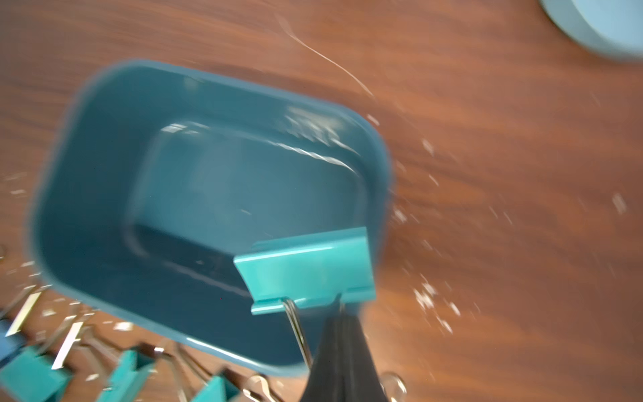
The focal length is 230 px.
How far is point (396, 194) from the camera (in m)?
0.212
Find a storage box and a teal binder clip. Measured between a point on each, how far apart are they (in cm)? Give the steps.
Storage box: pixel (69, 146), depth ≈ 17.9 cm
Teal binder clip: pixel (305, 268), depth ≈ 9.4 cm
Difference across the image ≈ 20.8 cm
Depth difference = 17.9 − 9.4 = 8.5 cm
Straight-line distance = √(difference across the image² + depth difference²) = √(20.8² + 8.5²) = 22.5 cm
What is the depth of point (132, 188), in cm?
22.7
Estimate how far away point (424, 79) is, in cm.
23.0
